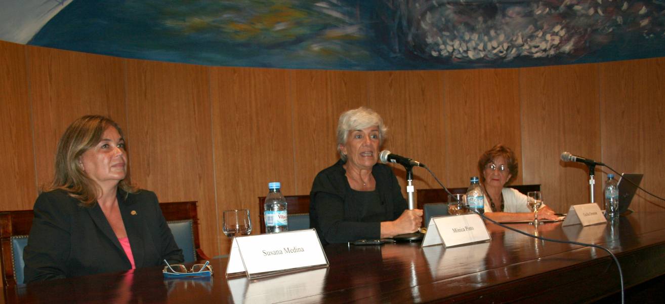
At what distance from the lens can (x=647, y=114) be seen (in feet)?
19.2

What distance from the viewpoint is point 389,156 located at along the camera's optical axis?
233 cm

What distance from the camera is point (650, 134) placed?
5.85 m

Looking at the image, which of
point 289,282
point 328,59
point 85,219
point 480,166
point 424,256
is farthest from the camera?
point 328,59

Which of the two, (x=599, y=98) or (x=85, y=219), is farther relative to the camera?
(x=599, y=98)

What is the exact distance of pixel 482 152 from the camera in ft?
20.2

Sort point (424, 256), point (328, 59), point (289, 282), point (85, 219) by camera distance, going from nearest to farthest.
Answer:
1. point (289, 282)
2. point (424, 256)
3. point (85, 219)
4. point (328, 59)

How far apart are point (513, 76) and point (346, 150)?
3.87 meters

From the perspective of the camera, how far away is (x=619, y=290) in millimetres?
1770

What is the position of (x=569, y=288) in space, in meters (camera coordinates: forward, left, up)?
(1.51, -0.64, -0.37)

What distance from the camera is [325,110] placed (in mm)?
5859

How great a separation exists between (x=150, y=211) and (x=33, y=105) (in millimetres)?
2557

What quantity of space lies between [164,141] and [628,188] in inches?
148

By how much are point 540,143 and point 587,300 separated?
477 cm

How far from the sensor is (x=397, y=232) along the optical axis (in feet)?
7.47

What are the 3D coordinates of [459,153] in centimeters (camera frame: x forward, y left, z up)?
(615, -140, -1)

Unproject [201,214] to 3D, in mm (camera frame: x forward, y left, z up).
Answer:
(5219, 1224, -583)

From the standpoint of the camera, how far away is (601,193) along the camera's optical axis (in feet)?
19.9

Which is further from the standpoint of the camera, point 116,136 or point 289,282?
point 116,136

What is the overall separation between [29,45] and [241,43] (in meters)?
1.98

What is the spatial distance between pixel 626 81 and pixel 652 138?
2.15ft

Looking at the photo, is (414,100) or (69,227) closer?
(69,227)

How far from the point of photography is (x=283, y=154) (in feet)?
18.6
